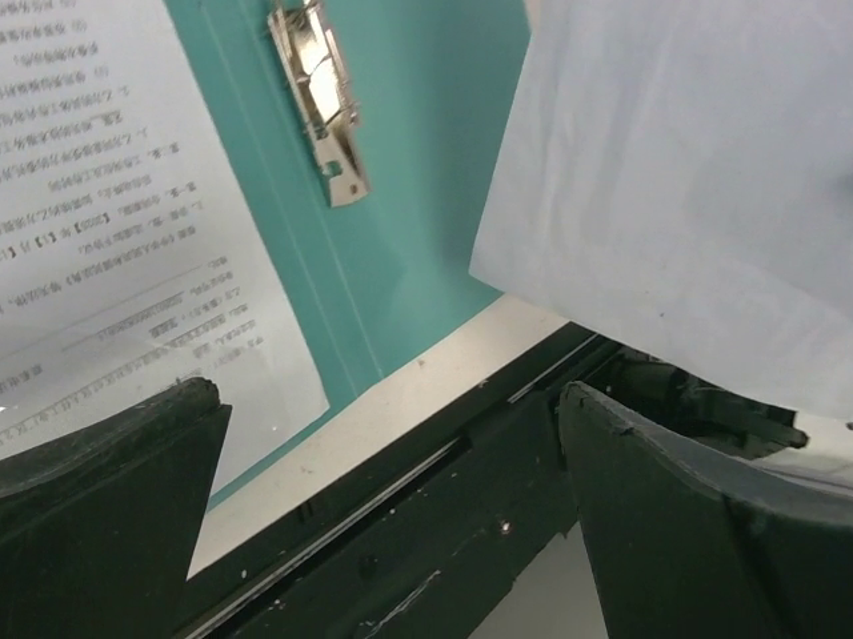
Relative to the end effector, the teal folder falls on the left.
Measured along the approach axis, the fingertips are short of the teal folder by 6.3 inches.
